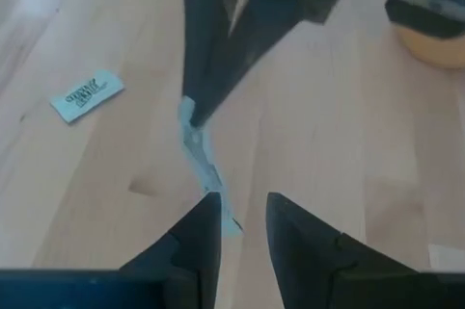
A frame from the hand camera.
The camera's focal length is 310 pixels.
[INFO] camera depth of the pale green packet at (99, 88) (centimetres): 28.4
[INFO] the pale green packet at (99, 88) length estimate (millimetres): 61
